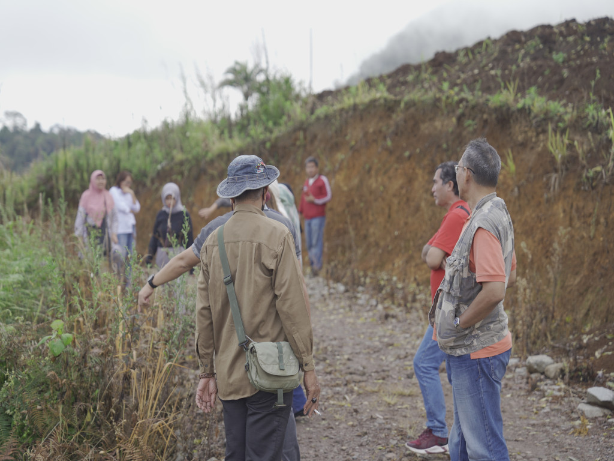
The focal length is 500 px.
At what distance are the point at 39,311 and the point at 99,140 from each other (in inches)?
549

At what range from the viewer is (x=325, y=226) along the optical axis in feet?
40.1

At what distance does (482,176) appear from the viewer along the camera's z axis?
267 cm

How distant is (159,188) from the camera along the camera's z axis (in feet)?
53.3

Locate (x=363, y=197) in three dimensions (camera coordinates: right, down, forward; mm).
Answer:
(1340, -773, 11742)

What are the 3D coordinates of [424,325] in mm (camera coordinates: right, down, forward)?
(1708, 1376, 7230)

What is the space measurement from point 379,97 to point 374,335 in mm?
7056

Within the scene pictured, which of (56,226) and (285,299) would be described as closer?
(285,299)

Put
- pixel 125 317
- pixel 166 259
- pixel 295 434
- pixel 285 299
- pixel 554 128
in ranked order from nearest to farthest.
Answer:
pixel 285 299, pixel 295 434, pixel 125 317, pixel 166 259, pixel 554 128

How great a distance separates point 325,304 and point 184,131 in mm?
10073

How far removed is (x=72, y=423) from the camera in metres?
3.28

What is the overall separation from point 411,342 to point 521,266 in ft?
7.82

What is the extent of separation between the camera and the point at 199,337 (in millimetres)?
2631

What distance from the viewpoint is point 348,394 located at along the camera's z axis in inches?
204

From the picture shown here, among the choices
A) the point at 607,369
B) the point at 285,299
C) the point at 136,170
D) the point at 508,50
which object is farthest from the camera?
the point at 136,170

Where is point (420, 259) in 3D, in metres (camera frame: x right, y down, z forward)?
(2.23, 0.56, 9.79)

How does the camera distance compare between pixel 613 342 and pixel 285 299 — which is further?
pixel 613 342

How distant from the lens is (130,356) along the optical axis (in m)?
3.54

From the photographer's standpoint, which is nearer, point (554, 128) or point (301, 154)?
point (554, 128)

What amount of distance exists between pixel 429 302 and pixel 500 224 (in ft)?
19.0

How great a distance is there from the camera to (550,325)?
6.02 m

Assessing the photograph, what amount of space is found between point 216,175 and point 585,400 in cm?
1224

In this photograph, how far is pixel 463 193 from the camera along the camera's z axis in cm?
277
